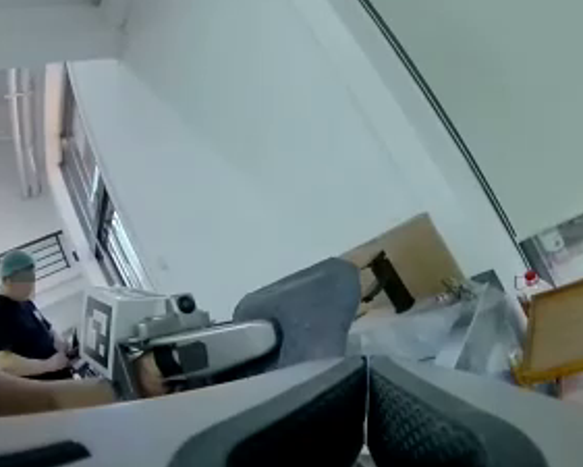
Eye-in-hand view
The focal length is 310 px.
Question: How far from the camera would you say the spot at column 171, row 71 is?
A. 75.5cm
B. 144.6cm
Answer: B.

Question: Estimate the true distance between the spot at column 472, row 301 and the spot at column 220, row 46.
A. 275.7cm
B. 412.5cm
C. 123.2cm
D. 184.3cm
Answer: C.

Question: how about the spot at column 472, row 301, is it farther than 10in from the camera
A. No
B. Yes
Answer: B.

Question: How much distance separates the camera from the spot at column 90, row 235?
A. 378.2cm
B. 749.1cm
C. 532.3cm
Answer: C.

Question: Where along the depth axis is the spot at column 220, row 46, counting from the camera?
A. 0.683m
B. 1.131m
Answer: B.

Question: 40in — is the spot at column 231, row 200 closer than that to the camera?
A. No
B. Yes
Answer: A.

